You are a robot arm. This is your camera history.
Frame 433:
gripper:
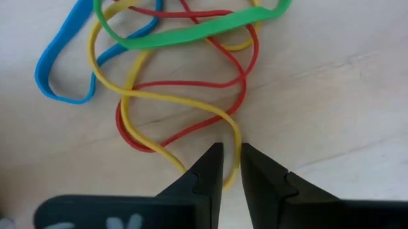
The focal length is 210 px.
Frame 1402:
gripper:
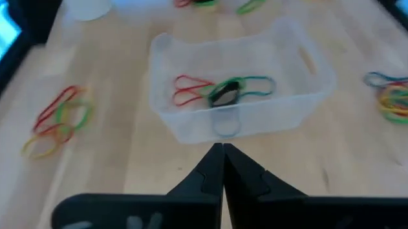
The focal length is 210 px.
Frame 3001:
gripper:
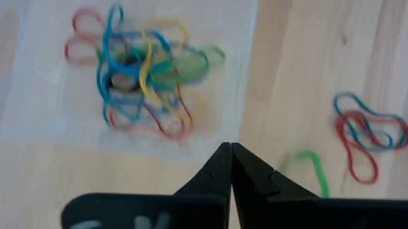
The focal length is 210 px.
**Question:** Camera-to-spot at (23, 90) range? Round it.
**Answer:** about 9 in

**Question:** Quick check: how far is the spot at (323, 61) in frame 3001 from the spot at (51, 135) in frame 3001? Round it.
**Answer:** about 12 in

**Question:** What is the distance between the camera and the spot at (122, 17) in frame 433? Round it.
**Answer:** about 3 in

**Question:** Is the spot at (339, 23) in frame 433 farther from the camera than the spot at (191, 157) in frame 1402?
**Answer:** no

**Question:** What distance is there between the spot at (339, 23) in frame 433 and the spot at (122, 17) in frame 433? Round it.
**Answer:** about 3 in

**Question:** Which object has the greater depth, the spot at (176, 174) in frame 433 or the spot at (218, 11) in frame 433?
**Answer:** the spot at (176, 174) in frame 433

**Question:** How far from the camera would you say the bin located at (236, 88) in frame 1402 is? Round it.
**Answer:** about 12 in

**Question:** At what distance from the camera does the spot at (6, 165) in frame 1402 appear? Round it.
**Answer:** about 11 in

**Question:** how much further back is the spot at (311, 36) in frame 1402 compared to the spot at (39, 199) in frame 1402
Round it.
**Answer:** about 5 in

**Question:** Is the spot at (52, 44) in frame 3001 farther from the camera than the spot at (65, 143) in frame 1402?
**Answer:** no

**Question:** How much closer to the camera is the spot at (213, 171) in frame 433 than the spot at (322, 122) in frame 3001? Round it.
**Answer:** 6 in

